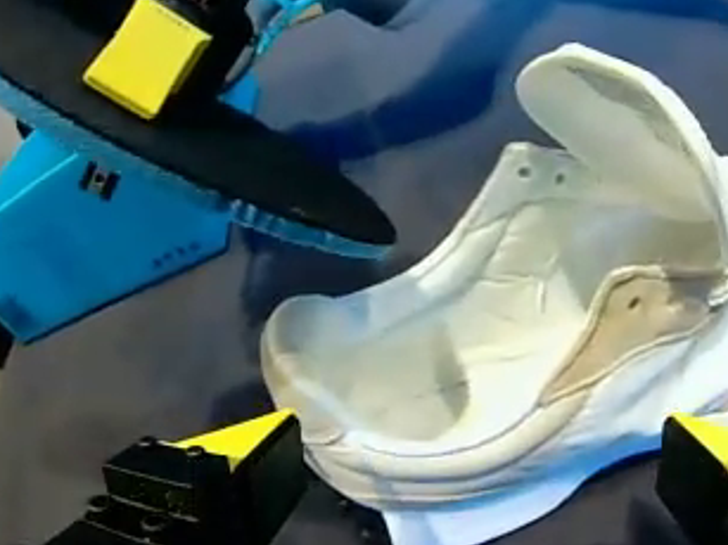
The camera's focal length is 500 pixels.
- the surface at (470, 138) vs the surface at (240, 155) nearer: The surface at (240, 155)
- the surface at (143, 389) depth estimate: 34.7 cm
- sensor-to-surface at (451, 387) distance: 17.9 cm
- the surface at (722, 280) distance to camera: 12.6 cm
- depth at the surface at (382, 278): 32.9 cm
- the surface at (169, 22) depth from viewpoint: 12.1 cm
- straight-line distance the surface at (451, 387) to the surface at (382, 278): 15.6 cm
